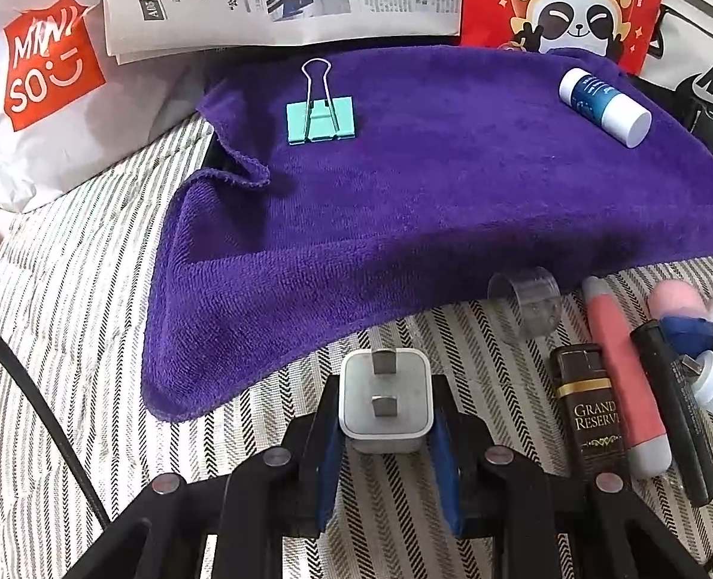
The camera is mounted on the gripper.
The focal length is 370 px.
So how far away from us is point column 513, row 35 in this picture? The depth is 23.8 cm.
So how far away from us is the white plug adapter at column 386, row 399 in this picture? The depth is 8.9 cm.
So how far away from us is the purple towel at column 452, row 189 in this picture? The depth is 17.9 cm.
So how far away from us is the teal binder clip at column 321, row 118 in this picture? The depth is 20.8 cm.
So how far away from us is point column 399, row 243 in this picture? The depth is 11.6 cm.
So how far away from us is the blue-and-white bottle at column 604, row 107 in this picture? The depth is 20.1 cm.
